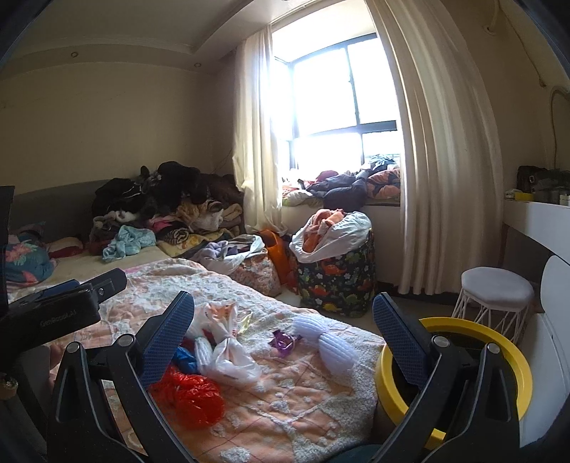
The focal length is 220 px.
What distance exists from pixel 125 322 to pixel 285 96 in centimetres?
296.4

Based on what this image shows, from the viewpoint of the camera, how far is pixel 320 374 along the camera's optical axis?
0.266 metres

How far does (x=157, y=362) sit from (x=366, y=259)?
4.072 feet

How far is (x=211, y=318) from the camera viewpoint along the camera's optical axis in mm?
318

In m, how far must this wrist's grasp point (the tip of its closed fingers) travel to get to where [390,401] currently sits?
0.178

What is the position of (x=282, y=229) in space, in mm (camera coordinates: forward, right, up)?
(1923, -8, 34)

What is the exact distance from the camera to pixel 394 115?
174.4 cm

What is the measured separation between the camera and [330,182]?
1.648 metres

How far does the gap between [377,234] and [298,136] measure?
1.767 meters

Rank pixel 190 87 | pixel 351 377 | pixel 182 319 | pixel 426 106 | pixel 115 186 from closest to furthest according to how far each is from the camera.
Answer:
pixel 182 319
pixel 351 377
pixel 426 106
pixel 115 186
pixel 190 87

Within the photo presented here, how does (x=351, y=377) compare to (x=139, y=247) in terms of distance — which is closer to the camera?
(x=351, y=377)

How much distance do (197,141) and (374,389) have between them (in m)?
2.903

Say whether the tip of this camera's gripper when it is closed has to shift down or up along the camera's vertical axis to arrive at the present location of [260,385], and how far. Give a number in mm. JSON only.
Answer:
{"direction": "down", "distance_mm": 165}

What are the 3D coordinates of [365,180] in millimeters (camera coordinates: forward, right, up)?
(1429, 575, 372)

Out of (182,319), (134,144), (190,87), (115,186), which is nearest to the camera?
(182,319)

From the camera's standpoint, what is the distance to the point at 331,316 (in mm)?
1244

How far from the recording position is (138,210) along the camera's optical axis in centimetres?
145.8

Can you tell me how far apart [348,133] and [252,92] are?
1.093 metres

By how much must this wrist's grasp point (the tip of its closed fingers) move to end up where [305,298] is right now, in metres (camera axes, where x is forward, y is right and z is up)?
(1.243, 0.143, -0.381)

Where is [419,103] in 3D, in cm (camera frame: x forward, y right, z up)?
(92.7, 79.6, 76.1)

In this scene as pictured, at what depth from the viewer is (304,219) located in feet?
5.968

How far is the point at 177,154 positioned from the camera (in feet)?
7.494

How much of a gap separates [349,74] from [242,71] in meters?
1.183

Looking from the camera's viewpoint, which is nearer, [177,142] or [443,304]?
[443,304]

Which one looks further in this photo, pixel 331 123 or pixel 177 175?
pixel 331 123

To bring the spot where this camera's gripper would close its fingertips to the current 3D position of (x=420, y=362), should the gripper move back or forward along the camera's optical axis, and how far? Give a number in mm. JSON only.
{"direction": "back", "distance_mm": 70}

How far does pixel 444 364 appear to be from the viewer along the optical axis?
4.9 cm
